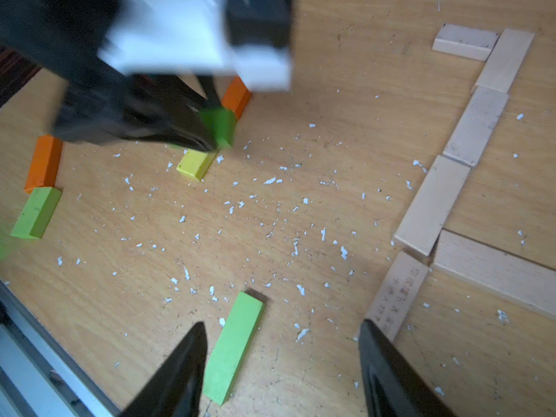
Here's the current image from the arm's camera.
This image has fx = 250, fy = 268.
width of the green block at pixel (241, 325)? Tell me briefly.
About 2.4 centimeters, judging by the image.
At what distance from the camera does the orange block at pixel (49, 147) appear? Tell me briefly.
About 35.7 centimeters from the camera.
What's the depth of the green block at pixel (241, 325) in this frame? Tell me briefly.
Maybe 21.2 centimeters.
